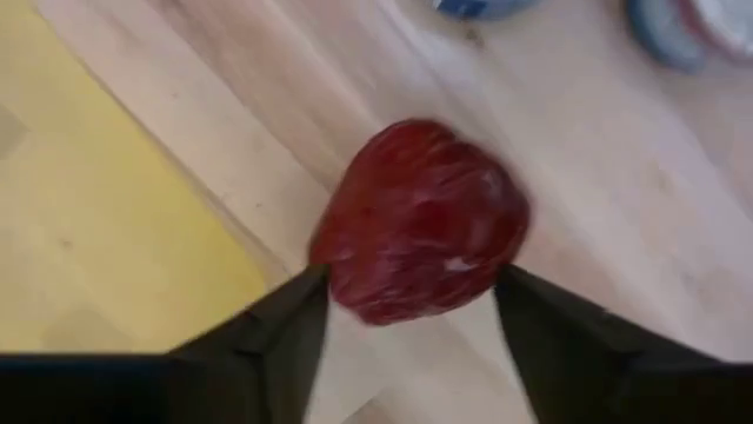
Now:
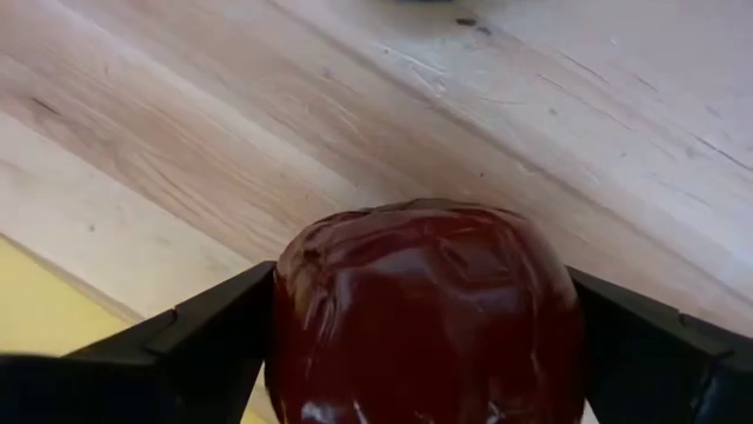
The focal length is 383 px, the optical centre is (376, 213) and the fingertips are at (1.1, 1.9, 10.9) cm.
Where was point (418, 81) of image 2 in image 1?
[433, 62]
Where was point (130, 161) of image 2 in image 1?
[224, 58]
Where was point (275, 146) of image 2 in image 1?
[331, 75]
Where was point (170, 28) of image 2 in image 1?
out of view
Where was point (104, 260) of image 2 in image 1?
[175, 122]
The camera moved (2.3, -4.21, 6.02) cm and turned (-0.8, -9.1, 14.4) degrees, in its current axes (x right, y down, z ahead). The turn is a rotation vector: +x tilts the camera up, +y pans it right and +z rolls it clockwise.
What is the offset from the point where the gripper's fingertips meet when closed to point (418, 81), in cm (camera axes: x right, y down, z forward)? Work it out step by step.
In image 1: (433, 62)
Lens distortion: small
Corrected for the turn = (433, 62) rotated by (0.8, 9.1, -14.4) degrees = (455, 34)
Shift in y = 34 - 81 = -47 px
Pixels from centre = 34 - 213 = -179 px
Depth = (focal length * move down - pixels from centre * move ahead) / shift = (383 * (-4.21) - (-179) * 6.02) / (-47) = (-1612.43 - (-1077.58)) / (-47) = -534.85 / (-47) = 11.4 cm
Right of the camera = (x - centre x) * depth / focal length = (418 - 376) * 11.4 / 383 = 1.3 cm
Down from the camera = (y - centre y) * depth / focal length = (81 - 213) * 11.4 / 383 = -3.9 cm
Offset = (right, down, depth) - fingertips = (1.3, -3.9, 11.4) - (1.1, 1.9, 10.9) = (0.2, -5.8, 0.5) cm
If I closed now, would that point be between the fingertips? no
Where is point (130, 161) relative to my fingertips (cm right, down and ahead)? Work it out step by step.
In image 1: (224, 58)
Lens distortion: small
Corrected for the turn = (224, 58) rotated by (0.8, 9.1, -14.4) degrees = (258, 94)
Shift in x = 258 - 130 = 128 px
Pixels from centre = 258 - 376 = -118 px
Depth = (focal length * move right - pixels from centre * move ahead) / shift = (383 * 2.3 - (-118) * 6.02) / 128 = (880.9 - (-710.36)) / 128 = 1591.26 / 128 = 12.4 cm
Right of the camera = (x - centre x) * depth / focal length = (130 - 376) * 12.4 / 383 = -8.0 cm
Down from the camera = (y - centre y) * depth / focal length = (161 - 213) * 12.4 / 383 = -1.7 cm
Offset = (right, down, depth) - fingertips = (-8.0, -1.7, 12.4) - (1.1, 1.9, 10.9) = (-9.1, -3.6, 1.5) cm
If I closed now, would that point be between the fingertips? no
